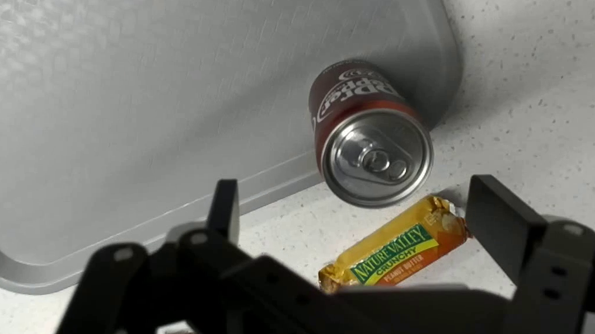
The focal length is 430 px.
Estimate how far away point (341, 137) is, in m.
0.20
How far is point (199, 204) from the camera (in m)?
0.34
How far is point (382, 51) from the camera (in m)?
0.29
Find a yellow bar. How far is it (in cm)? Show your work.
Location: (398, 244)
Endpoints: (377, 229), (408, 277)
Span in the image = sqrt((408 - 377)**2 + (277 - 229)**2) = 57 px
True span ~ 4.3 cm
Depth = focal length * true span / span in the image = 430 * 4.3 / 57 = 32.4 cm
